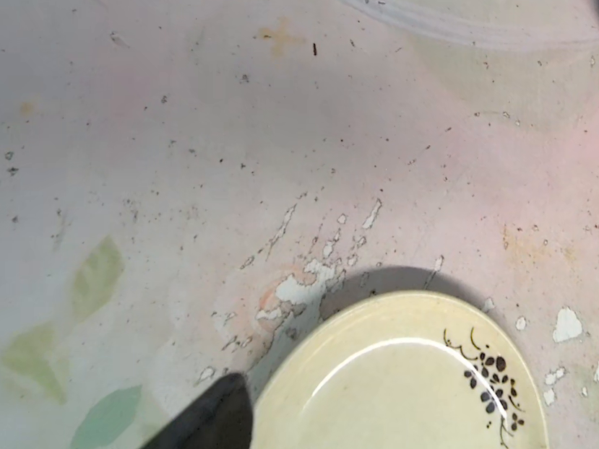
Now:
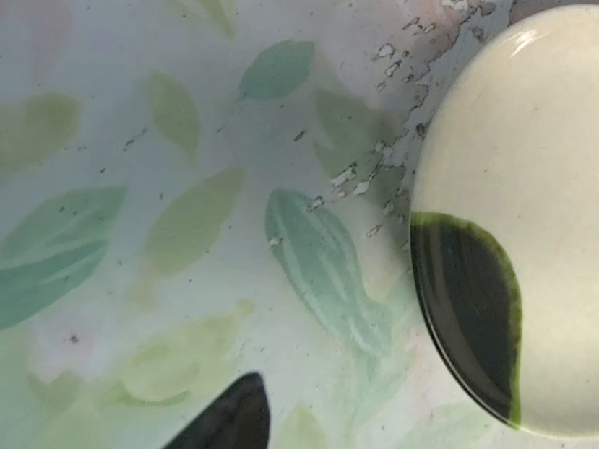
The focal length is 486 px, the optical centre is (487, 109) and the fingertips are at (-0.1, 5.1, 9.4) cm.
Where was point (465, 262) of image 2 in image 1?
out of view
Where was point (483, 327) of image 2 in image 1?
out of view
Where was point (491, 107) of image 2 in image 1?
[299, 404]
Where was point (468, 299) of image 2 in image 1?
out of view
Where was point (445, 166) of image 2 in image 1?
out of view
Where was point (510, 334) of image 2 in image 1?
out of view
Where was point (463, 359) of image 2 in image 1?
out of view
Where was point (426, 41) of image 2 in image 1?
[244, 354]
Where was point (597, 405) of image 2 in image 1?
out of view
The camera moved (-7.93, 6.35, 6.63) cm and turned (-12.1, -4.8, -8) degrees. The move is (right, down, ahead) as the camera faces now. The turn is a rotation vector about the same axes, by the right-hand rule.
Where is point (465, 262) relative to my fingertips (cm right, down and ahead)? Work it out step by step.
In image 1: out of view, so can't triangulate
Estimated depth ≈ 16.8 cm
Right of the camera ≈ -0.7 cm
Down from the camera ≈ 4.9 cm
Offset = (right, down, depth) − fingertips = (-0.7, 4.9, 16.8) − (-0.1, 5.1, 9.4) = (-0.6, -0.2, 7.4) cm
Would the fingertips close on that exact spot? no
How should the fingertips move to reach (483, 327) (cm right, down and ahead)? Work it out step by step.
In image 1: out of view, so can't triangulate
Estimated depth ≈ 17.1 cm
Right of the camera ≈ -0.1 cm
Down from the camera ≈ 7.1 cm
Offset = (right, down, depth) − fingertips = (-0.1, 7.1, 17.1) − (-0.1, 5.1, 9.4) = (0.0, 2.0, 7.7) cm
Would the fingertips close on that exact spot? no
